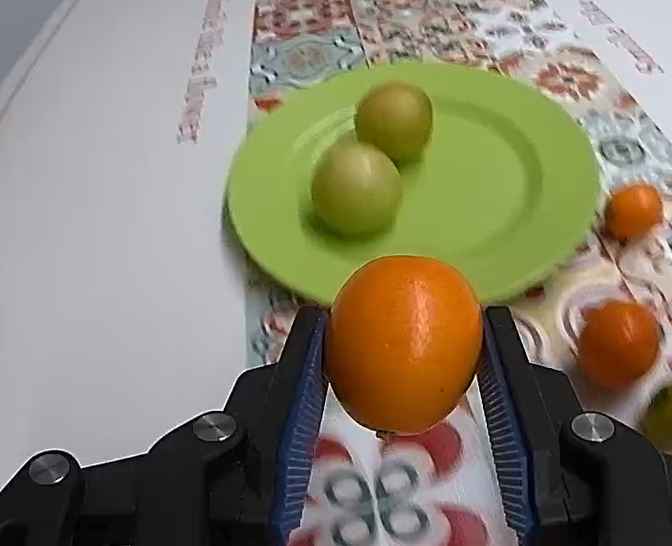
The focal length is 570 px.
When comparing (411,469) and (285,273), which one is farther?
(285,273)

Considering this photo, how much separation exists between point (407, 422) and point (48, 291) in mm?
297

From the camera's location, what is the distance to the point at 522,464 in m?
0.076

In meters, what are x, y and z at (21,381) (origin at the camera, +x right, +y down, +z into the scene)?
(-0.179, 0.068, 0.284)

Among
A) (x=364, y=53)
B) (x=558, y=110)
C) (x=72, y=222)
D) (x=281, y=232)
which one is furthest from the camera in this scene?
(x=364, y=53)

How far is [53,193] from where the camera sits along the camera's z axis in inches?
15.20

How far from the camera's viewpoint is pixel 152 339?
0.962ft

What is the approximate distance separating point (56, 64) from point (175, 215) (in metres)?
0.323

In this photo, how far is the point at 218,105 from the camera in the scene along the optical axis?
0.425 meters

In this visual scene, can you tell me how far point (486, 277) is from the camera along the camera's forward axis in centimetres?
26.9

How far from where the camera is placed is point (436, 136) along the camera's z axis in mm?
357

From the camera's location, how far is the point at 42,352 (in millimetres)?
294

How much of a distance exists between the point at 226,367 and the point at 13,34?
1407 mm

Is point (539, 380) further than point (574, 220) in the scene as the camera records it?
No

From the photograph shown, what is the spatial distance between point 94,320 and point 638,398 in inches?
11.31

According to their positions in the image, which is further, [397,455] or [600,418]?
[397,455]

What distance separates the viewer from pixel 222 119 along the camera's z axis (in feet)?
1.352

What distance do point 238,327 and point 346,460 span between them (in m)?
0.093

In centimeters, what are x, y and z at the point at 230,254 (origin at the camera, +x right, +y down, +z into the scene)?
(-6.1, -1.0, 32.4)

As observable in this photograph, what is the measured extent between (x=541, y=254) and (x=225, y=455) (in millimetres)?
227

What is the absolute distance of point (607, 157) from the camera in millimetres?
331

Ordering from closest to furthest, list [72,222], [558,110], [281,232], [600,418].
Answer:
[600,418], [281,232], [558,110], [72,222]

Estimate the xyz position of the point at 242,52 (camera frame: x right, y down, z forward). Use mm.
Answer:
(-88, -195, 477)
